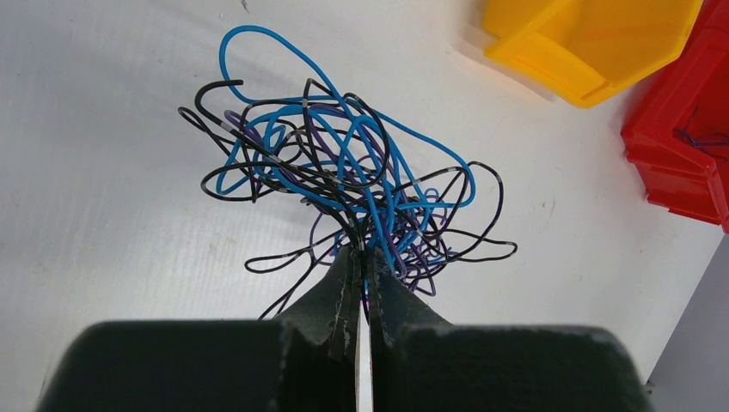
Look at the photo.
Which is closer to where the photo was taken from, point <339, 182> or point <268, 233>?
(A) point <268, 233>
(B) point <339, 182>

B

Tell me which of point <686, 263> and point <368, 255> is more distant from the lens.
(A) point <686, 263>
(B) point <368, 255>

A

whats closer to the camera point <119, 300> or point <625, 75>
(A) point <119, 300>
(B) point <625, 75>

A

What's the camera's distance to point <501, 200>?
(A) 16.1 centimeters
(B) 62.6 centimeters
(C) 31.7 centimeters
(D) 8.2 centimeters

C

